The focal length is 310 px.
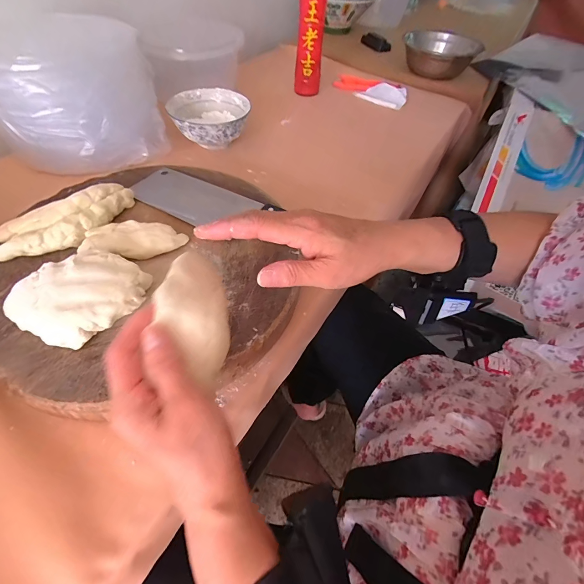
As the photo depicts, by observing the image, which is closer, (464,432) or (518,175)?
(464,432)

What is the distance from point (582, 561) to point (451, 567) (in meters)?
0.10

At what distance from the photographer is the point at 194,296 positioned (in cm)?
23.0

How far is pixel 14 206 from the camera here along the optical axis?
0.49m

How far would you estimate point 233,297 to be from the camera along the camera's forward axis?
0.34 metres

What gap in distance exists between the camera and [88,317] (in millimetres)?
279

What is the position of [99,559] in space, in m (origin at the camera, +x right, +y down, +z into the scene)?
(-0.141, 0.196, 0.229)

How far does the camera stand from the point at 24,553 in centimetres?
22.5

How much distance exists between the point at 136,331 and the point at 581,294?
320 millimetres

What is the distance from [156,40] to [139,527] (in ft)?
3.55

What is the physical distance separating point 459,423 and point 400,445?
0.194 feet

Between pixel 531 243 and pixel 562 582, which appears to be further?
pixel 531 243

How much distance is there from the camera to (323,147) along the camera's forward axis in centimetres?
82.1

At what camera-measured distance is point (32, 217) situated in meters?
0.36

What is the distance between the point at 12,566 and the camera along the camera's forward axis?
0.22 metres

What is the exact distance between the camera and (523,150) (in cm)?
62.5

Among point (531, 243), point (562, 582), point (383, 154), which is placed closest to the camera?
point (562, 582)

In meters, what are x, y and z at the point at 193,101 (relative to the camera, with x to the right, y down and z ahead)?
(-0.193, -0.374, 0.614)

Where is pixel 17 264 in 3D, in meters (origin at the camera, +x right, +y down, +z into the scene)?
(-0.303, -0.030, 0.345)

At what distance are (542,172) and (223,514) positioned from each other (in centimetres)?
76.5

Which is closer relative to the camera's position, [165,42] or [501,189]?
[501,189]

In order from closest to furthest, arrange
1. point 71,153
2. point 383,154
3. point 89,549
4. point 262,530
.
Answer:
1. point 262,530
2. point 89,549
3. point 71,153
4. point 383,154

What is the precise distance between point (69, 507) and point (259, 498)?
0.69 metres
